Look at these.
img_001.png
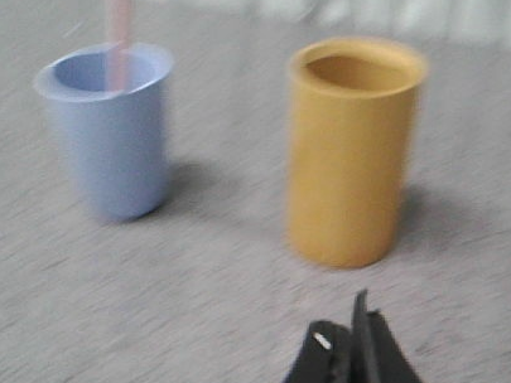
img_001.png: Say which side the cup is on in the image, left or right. right
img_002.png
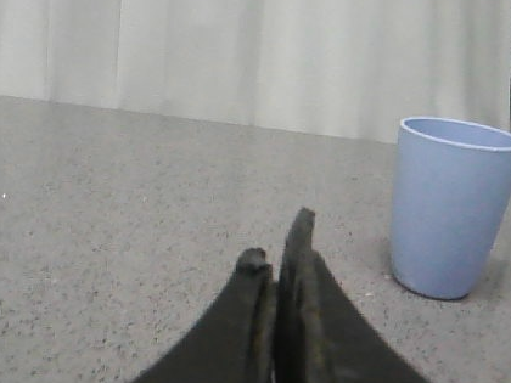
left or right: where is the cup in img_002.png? right
